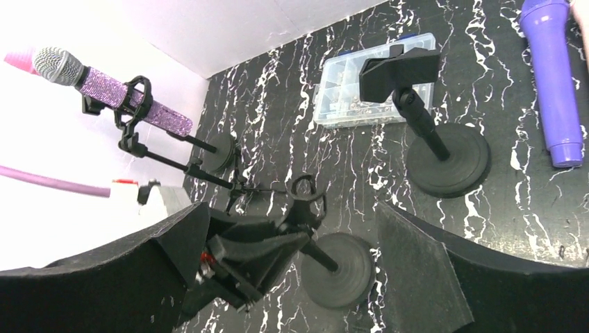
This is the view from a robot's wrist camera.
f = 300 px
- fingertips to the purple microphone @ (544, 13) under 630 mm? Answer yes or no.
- yes
